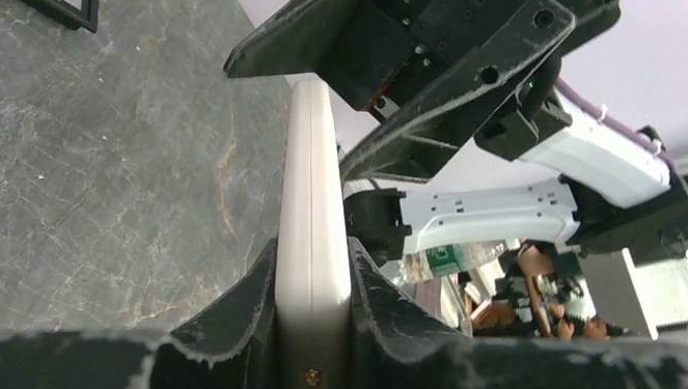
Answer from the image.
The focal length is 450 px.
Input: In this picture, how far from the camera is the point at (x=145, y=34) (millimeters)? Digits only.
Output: 459
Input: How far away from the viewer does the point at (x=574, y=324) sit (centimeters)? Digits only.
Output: 326.4
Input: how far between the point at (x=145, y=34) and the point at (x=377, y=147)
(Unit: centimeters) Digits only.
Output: 38.6
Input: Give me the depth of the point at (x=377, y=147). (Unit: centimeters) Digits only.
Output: 18.1
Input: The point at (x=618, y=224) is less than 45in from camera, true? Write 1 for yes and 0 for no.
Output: 1
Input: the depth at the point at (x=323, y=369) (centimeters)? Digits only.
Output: 9.4
